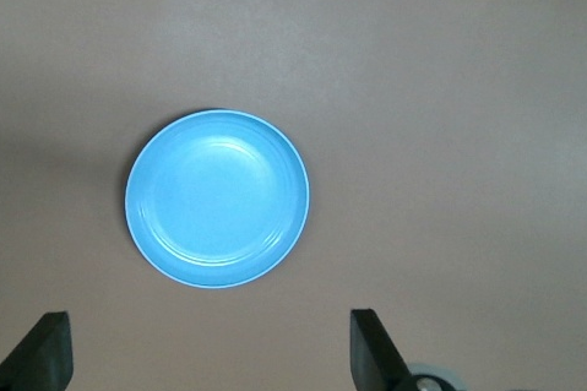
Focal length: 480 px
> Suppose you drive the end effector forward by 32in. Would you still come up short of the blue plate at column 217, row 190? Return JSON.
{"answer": false}
